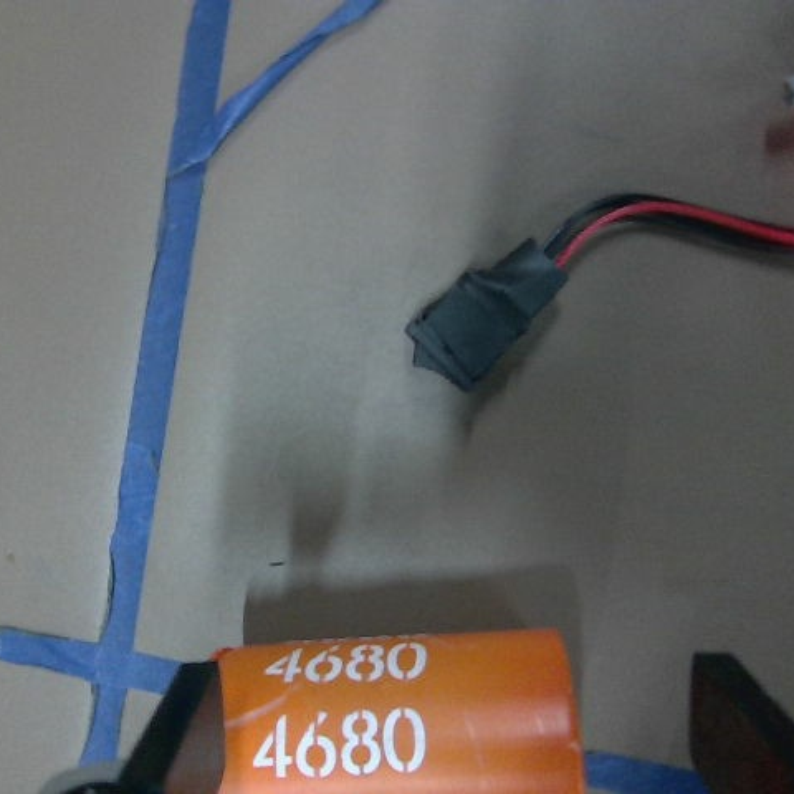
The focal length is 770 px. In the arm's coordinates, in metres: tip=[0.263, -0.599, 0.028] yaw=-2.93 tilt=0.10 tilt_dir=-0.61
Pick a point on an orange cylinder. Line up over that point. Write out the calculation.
Orange cylinder: pixel (411, 710)
Going straight down, the gripper lands at: (449, 675)
Gap right in the image: about -0.007 m
Gap up in the image: about -0.006 m
Image right, in the arm's axes = (cos(yaw), sin(yaw)) = (cos(-2.93), sin(-2.93)) = (-0.978, -0.210)
Image up, in the arm's axes = (-sin(yaw), cos(yaw)) = (0.210, -0.978)
Move = gap right * image right + gap up * image up = -0.007 * (-0.978, -0.210) + (-0.006) * (0.210, -0.978) = (0.006, 0.007) m
New position = tip + move = (0.263, -0.599) + (0.006, 0.007) = (0.269, -0.592) m
Distance to move = sqrt(0.006^2 + 0.007^2) = 0.009 m
Lined up already (within 0.02 m)? 0.009 < 0.02, so yes
